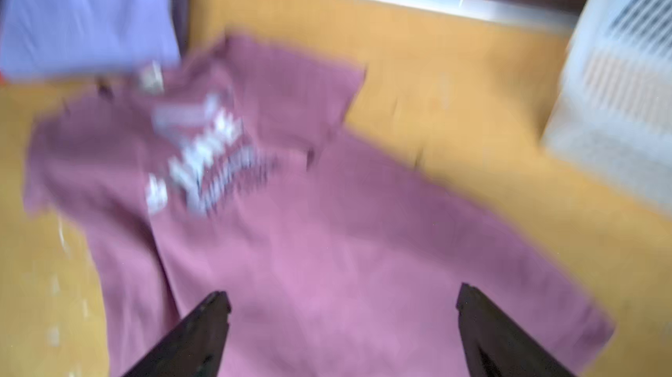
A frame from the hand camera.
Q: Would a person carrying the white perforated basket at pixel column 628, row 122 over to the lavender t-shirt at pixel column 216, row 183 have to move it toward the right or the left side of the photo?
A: Left.
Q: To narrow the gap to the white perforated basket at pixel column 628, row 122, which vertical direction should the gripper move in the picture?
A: Up.
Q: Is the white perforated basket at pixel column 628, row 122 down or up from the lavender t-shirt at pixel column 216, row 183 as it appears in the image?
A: Up.
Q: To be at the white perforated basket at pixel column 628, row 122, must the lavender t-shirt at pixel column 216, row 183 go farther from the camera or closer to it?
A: Closer.
